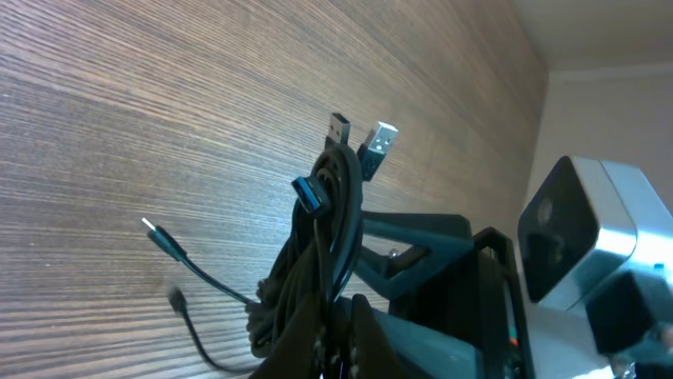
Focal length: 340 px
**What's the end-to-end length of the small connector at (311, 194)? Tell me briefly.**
Approximately 0.6 inches.

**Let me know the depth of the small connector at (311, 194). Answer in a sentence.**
I'd say 4.7 inches.

